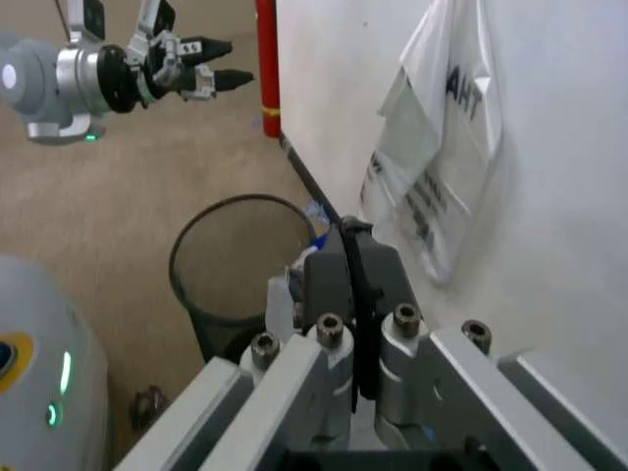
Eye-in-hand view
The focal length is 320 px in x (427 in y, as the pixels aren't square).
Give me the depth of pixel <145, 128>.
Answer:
137.0 centimeters
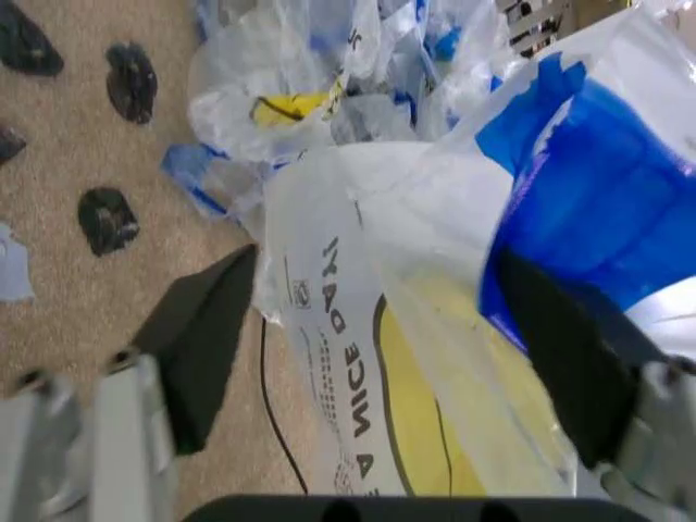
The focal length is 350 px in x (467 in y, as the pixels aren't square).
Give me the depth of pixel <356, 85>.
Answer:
68.1 centimeters
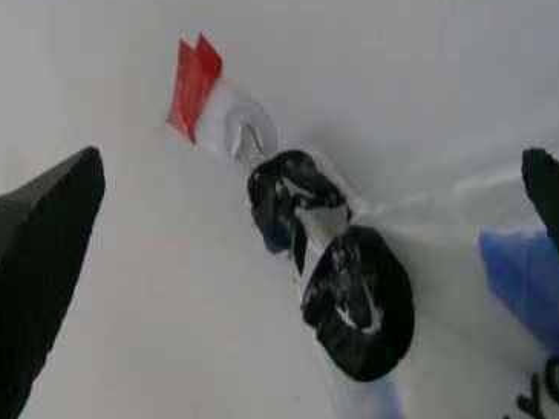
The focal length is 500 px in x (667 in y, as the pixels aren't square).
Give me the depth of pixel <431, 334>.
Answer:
27.0 centimeters
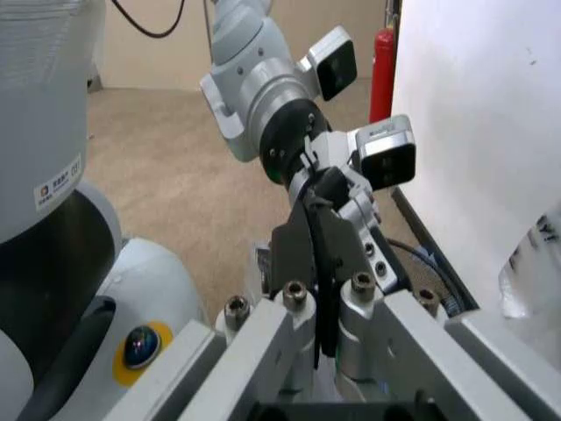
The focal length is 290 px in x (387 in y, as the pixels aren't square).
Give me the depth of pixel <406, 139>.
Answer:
20.9 centimeters
